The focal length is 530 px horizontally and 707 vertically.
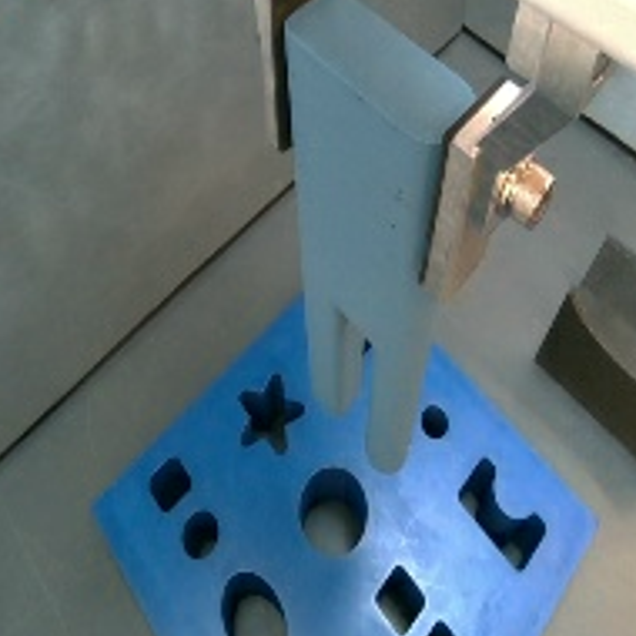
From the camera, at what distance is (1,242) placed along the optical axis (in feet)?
1.26

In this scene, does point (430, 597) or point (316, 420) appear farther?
point (316, 420)

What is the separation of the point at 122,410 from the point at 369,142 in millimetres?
344

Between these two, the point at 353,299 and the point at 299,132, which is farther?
the point at 353,299

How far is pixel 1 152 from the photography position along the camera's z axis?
37.7cm

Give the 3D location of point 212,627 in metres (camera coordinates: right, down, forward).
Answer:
(-0.060, 0.134, 0.307)

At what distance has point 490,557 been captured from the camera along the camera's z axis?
0.32 meters

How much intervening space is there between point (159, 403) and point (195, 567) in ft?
0.43

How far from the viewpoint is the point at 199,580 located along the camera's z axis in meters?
0.32

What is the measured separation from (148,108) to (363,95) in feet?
1.15

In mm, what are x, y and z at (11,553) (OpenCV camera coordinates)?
(-214, 124, 375)

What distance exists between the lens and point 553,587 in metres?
0.31

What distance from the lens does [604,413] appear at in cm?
40.1

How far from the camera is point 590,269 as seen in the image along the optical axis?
1.453 ft

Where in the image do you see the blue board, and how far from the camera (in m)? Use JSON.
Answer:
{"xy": [219, 500], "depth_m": 0.338}

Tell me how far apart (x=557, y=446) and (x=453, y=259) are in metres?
0.32

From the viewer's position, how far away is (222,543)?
1.073ft

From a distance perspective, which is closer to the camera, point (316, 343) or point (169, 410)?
point (316, 343)
